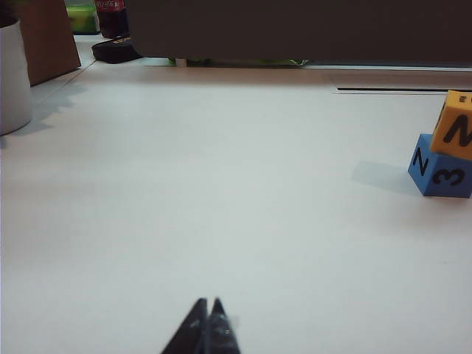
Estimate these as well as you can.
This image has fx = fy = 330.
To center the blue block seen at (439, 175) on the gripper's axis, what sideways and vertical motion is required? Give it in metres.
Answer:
The sideways and vertical offset from the gripper's axis to the blue block seen at (439, 175) is 0.212 m right and 0.088 m down.
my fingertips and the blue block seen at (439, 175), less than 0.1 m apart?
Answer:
no
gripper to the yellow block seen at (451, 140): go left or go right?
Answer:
My answer: right.
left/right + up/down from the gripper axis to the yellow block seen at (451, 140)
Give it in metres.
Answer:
Move the gripper 0.212 m right and 0.049 m down.
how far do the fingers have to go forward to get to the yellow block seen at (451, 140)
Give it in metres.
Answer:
Estimated 0.244 m.
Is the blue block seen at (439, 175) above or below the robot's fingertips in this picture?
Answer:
The blue block seen at (439, 175) appears above the robot's fingertips in the picture.
